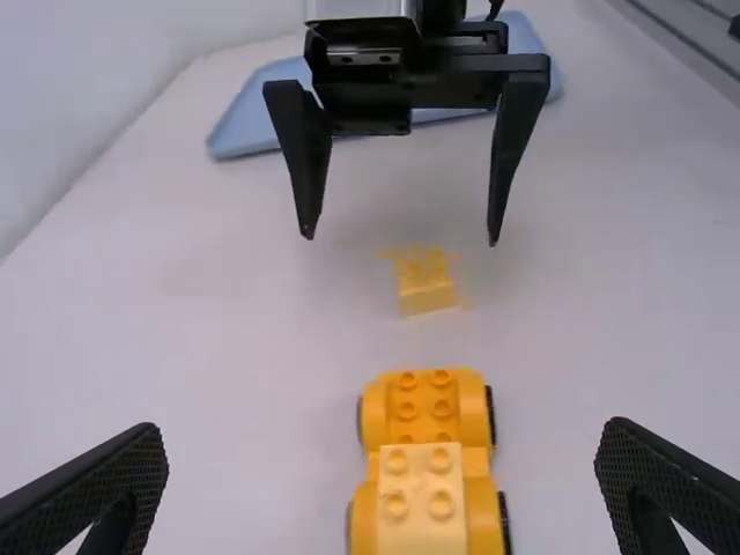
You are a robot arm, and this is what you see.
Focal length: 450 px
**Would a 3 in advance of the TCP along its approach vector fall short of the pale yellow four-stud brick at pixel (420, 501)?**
No

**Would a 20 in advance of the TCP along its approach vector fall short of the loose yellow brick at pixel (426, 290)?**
No

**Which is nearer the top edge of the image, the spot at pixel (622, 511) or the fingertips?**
The fingertips are closer to the top edge than the spot at pixel (622, 511).

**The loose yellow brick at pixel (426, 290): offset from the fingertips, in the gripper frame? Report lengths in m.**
The hand-frame displacement from the fingertips to the loose yellow brick at pixel (426, 290) is 0.026 m to the right, 0.049 m down and 0.166 m forward.

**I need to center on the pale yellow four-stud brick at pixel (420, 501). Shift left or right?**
Right!

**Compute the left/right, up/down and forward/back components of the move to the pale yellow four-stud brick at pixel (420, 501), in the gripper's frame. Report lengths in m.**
Move the gripper 0.014 m to the right, 0.068 m down and 0.039 m forward.

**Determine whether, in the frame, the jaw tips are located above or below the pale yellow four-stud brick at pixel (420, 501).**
In the frame, the jaw tips are above the pale yellow four-stud brick at pixel (420, 501).

